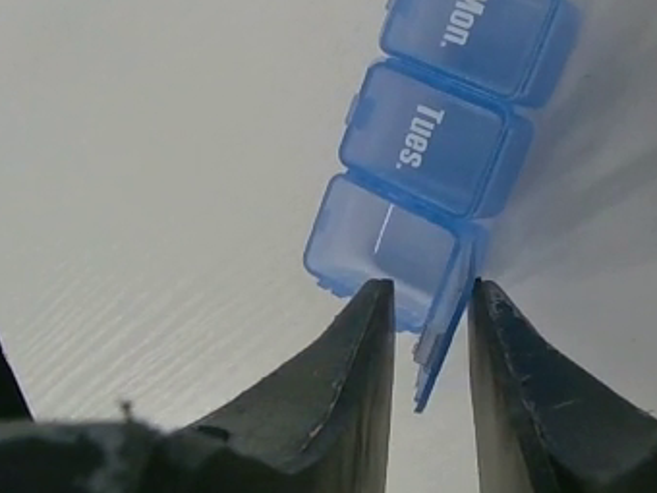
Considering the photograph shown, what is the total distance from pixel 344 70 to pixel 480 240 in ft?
0.21

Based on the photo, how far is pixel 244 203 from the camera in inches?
8.96

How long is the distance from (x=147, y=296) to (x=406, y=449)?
0.323 feet

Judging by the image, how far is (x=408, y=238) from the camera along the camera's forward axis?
6.87 inches

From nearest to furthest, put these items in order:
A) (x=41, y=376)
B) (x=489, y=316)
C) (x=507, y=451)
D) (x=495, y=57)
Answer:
(x=507, y=451) → (x=489, y=316) → (x=495, y=57) → (x=41, y=376)

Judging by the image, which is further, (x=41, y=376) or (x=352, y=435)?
(x=41, y=376)

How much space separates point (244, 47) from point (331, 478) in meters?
0.17

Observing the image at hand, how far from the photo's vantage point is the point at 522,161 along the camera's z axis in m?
0.18

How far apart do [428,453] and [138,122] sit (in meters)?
0.14

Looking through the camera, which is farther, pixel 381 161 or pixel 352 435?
pixel 381 161

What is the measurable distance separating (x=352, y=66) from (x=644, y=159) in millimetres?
82

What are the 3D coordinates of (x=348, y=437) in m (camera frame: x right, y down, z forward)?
(0.003, 0.022, 0.089)

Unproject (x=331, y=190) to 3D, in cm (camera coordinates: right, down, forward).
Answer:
(0.1, -1.4, 18.5)

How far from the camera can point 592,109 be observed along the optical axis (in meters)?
0.17

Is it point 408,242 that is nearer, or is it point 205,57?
point 408,242

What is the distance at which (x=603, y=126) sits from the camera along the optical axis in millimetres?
170

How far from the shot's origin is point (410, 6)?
0.17 metres

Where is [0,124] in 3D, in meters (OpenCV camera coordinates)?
(-0.115, -0.044, 0.285)

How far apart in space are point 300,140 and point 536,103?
7.2 centimetres

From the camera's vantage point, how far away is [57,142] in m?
0.27

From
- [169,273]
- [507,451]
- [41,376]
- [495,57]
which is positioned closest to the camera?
[507,451]

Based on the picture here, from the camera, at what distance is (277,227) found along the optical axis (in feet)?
0.73

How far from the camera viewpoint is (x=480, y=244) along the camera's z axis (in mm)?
179
